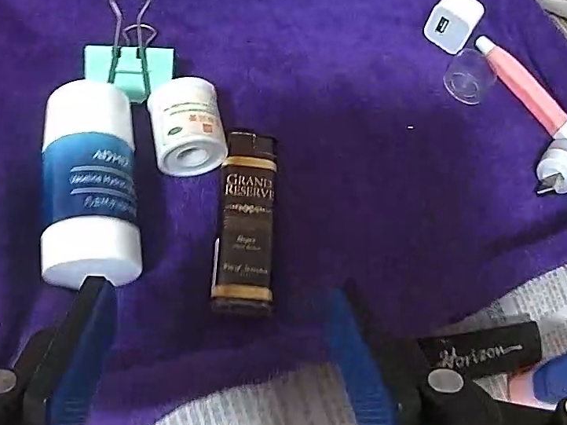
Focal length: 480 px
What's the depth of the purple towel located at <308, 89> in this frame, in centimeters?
23.8 centimeters from the camera.
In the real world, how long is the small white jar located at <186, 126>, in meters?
It's about 0.041 meters long.
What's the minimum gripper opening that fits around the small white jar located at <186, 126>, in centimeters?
Approximately 2.8 centimeters.
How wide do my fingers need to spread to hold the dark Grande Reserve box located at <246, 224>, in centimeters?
Looks like 2.1 centimeters.
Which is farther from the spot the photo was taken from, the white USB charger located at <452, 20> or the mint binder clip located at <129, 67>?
That's the white USB charger.
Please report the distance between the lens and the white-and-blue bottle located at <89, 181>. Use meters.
Maybe 0.163 meters.
